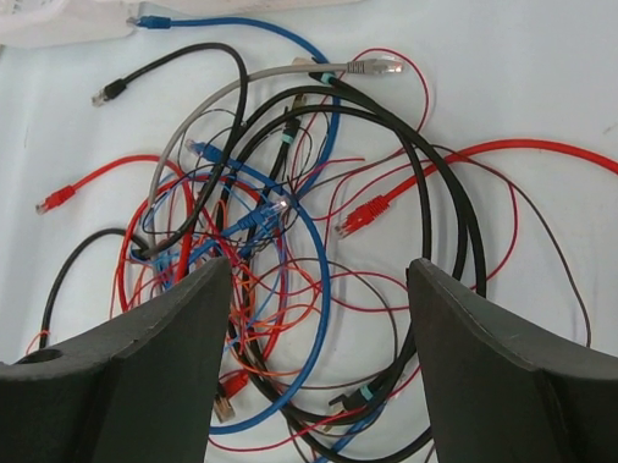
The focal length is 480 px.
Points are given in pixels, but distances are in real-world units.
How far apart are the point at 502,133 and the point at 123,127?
366mm

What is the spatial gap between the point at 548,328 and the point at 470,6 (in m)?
0.232

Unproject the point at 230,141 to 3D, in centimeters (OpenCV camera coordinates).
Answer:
(-6.1, -7.0, 37.0)

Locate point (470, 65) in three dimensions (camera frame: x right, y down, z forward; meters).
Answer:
(0.116, -0.119, 0.335)

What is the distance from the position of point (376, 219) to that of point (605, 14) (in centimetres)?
20.3

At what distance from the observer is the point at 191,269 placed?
40.7 centimetres

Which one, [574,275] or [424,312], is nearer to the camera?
[424,312]

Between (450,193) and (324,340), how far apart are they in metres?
0.136

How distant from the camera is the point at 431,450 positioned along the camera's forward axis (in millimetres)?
315

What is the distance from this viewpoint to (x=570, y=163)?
0.297 meters

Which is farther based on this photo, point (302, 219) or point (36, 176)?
point (36, 176)

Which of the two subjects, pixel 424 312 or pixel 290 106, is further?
pixel 290 106

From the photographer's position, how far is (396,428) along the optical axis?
326 mm

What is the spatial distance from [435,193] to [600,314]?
12.6 centimetres

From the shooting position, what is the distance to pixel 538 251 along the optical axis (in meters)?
0.300

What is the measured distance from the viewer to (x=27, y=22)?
0.418 m

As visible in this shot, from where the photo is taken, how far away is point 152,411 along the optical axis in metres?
0.082

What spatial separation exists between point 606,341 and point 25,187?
0.584m

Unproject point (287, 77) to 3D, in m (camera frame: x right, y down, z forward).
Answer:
(-0.018, -0.132, 0.404)

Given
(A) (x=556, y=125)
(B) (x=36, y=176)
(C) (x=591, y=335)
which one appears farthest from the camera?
(B) (x=36, y=176)

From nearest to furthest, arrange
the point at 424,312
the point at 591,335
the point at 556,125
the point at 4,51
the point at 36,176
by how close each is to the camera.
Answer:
the point at 424,312, the point at 591,335, the point at 556,125, the point at 36,176, the point at 4,51

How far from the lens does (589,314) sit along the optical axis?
0.283 meters

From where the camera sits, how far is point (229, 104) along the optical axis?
43.0 centimetres
